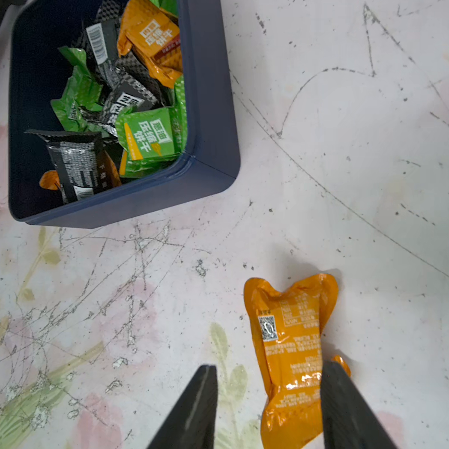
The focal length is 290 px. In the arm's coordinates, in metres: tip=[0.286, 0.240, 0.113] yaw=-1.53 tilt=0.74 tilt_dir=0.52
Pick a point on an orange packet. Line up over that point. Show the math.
Orange packet: pixel (290, 314)
Going straight down, the gripper lands at: (317, 336)
Offset right in the picture ≈ -0.015 m
Offset up in the picture ≈ 0.011 m
Picture right, in the arm's axes = (cos(yaw), sin(yaw)) = (cos(-1.53), sin(-1.53)) = (0.041, -0.999)
Picture up, in the arm's axes = (-sin(yaw), cos(yaw)) = (0.999, 0.041)
Move = offset right × picture right + offset up × picture up = -0.015 × (0.041, -0.999) + 0.011 × (0.999, 0.041) = (0.010, 0.015) m
Goal = tip + move = (0.286, 0.240) + (0.010, 0.015) = (0.296, 0.255) m
Length of the move = √(0.010² + 0.015²) = 0.018 m
Already lined up (within 0.02 m)? 0.018 < 0.02, so yes
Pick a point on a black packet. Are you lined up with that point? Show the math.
Black packet: pixel (82, 162)
Going straight down, the gripper lands at: (317, 336)
Offset right in the picture ≈ -0.168 m
Offset up in the picture ≈ 0.107 m
Picture right, in the arm's axes = (cos(yaw), sin(yaw)) = (cos(-1.53), sin(-1.53)) = (0.041, -0.999)
Picture up, in the arm's axes = (-sin(yaw), cos(yaw)) = (0.999, 0.041)
Move = offset right × picture right + offset up × picture up = -0.168 × (0.041, -0.999) + 0.107 × (0.999, 0.041) = (0.100, 0.172) m
Goal = tip + move = (0.286, 0.240) + (0.100, 0.172) = (0.386, 0.412) m
Length of the move = √(0.100² + 0.172²) = 0.199 m
Lined up (within 0.02 m)? 0.199 ≥ 0.02, so no
